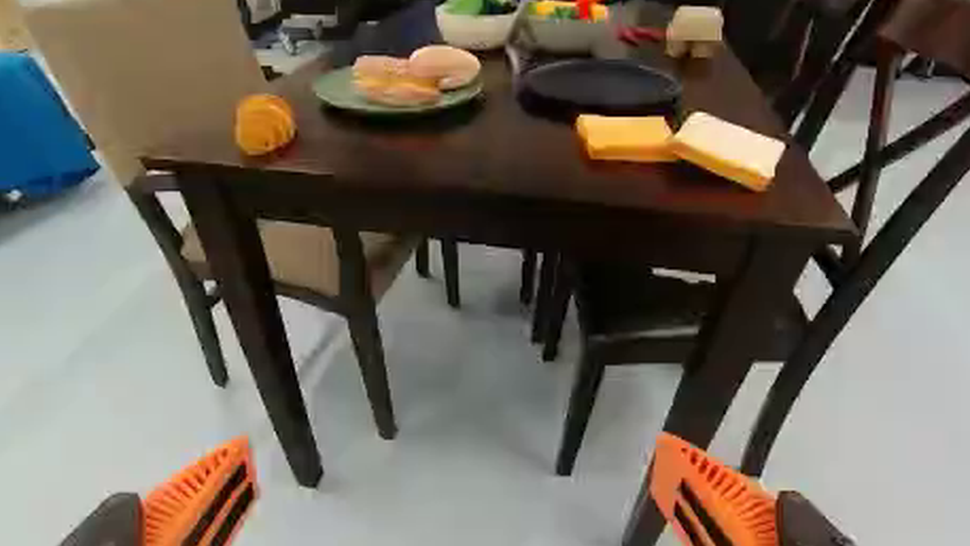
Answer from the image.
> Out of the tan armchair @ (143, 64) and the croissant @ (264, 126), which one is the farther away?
The more distant is the tan armchair.
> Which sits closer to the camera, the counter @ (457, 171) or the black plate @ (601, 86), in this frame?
The counter, it seems.
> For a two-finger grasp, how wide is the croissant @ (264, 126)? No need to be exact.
Around 7 cm, I'd say.
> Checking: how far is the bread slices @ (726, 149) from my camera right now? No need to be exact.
Roughly 54 cm.
